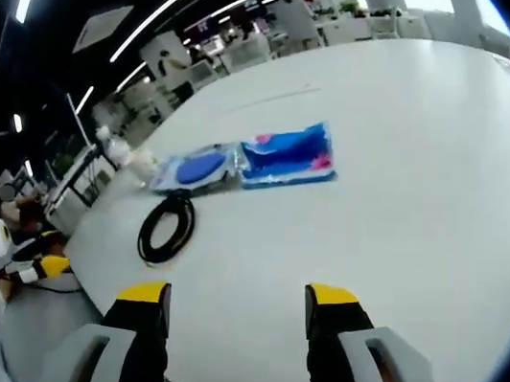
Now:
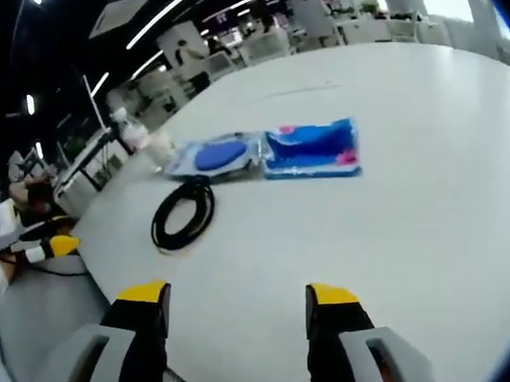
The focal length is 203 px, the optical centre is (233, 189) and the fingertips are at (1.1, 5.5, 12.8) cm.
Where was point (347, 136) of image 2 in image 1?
[321, 141]
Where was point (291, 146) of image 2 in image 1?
[266, 155]
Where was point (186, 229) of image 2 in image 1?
[169, 242]
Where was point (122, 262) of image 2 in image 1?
[113, 277]
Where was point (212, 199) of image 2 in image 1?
[192, 212]
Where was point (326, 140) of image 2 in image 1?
[299, 146]
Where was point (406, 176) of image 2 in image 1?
[384, 176]
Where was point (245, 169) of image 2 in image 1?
[223, 181]
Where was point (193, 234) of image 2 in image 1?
[176, 246]
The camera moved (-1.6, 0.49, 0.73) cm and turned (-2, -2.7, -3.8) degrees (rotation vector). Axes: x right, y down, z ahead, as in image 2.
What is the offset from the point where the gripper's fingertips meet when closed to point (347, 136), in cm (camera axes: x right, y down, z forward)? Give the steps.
Same point in image 1: (321, 141)
Lens distortion: too large to triangulate
Depth ≈ 21.6 cm
Right of the camera ≈ 14.0 cm
Down from the camera ≈ -6.5 cm
Offset = (right, down, depth) − fingertips = (14.0, -6.5, 21.6) − (1.1, 5.5, 12.8) = (12.9, -12.0, 8.8) cm
Between the fingers? no
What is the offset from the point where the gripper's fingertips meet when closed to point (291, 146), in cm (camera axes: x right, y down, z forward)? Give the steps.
Same point in image 1: (266, 155)
Lens distortion: too large to triangulate
Depth ≈ 26.0 cm
Right of the camera ≈ 7.8 cm
Down from the camera ≈ -5.7 cm
Offset = (right, down, depth) − fingertips = (7.8, -5.7, 26.0) − (1.1, 5.5, 12.8) = (6.7, -11.2, 13.2) cm
Between the fingers? no
